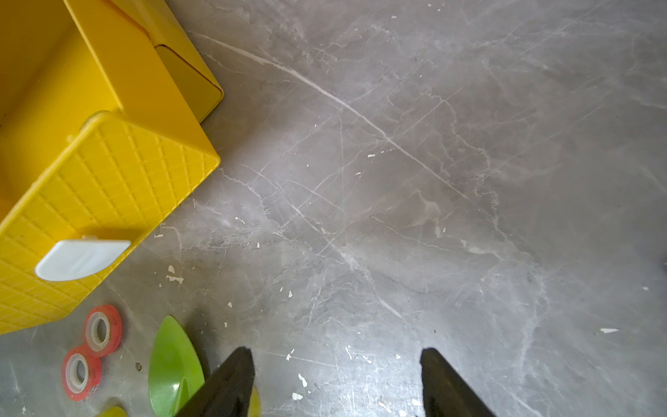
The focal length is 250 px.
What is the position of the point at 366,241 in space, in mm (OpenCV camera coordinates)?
(28, 26, 209)

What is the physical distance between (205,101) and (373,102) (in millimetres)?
163

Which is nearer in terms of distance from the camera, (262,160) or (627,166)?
(627,166)

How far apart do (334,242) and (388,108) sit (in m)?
0.12

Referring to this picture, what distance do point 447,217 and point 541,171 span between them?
67 mm

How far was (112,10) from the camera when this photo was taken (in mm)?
166

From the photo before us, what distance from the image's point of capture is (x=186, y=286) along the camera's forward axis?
0.26 m

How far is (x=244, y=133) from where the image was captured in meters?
0.26

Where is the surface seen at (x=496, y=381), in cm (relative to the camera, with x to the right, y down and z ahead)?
(11.2, 11.1, 17.2)

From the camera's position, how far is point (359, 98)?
0.23 metres

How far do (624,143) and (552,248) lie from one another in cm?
7.7

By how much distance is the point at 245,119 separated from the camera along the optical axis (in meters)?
0.26

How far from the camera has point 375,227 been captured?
0.21 meters

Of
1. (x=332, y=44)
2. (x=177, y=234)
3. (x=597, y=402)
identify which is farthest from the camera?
(x=177, y=234)

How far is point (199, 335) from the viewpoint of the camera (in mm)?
247

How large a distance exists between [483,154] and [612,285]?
0.358 ft

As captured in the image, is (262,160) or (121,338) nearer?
(262,160)

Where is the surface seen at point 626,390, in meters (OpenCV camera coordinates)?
(0.178, 0.103, 0.152)

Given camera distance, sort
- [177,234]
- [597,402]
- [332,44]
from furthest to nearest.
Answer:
[177,234]
[332,44]
[597,402]

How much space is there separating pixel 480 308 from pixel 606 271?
7.7 cm

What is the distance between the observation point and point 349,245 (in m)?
0.21

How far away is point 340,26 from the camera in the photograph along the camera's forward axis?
0.784ft
